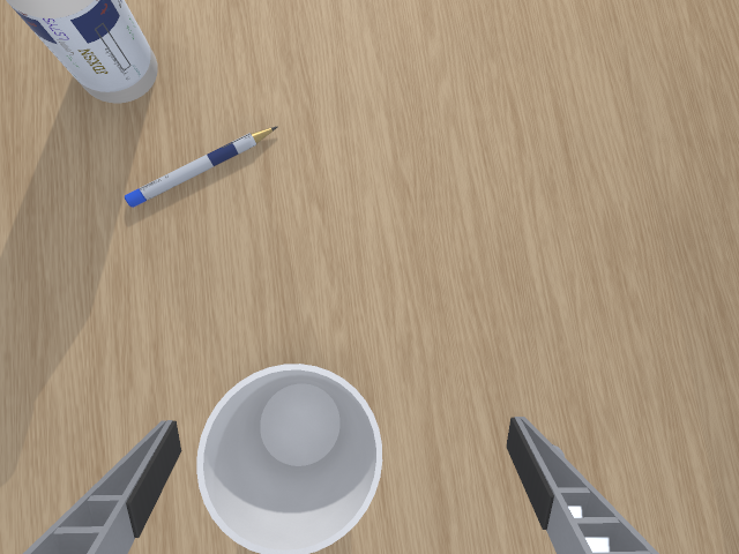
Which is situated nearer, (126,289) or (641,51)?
(126,289)

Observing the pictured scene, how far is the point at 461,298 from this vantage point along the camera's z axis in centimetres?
34.4

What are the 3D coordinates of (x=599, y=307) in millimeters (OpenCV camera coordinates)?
(184, 24, 355)

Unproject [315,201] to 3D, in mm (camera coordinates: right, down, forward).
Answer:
(-42, -58, 344)

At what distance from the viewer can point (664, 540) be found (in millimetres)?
330

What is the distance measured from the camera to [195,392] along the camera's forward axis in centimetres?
31.1

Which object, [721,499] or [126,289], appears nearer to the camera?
[126,289]

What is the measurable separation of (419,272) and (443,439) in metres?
0.12

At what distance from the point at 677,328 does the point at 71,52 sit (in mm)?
481

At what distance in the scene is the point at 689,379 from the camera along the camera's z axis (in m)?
0.35

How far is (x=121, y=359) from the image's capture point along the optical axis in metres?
0.31

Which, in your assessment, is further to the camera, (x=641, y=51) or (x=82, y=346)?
(x=641, y=51)

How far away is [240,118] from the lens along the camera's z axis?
349 mm

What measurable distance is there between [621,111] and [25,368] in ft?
1.66

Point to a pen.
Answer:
(195, 167)

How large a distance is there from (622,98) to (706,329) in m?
0.21

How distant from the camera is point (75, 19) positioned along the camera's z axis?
0.26m

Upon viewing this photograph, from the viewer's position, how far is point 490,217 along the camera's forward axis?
1.174ft

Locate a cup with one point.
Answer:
[289,459]
